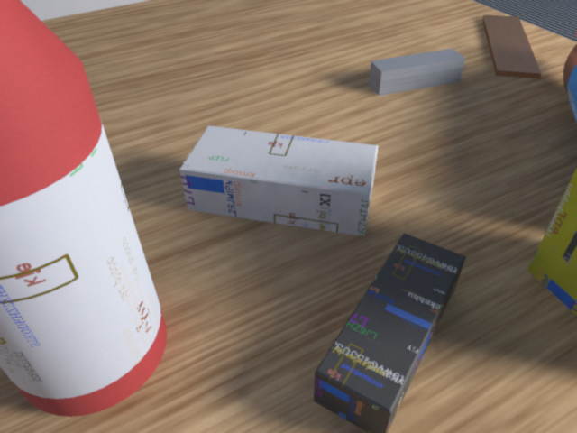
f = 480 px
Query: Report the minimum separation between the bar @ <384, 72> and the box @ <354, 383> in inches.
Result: 6.9
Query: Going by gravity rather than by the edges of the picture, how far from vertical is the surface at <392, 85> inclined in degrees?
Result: 0
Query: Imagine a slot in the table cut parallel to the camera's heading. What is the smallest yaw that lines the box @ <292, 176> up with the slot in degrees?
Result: 76
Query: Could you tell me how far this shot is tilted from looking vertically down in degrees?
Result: 47
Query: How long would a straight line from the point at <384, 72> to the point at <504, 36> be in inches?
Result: 6.3
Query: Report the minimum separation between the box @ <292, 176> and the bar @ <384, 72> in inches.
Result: 4.5
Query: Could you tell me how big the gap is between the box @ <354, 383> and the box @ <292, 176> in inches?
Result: 1.0
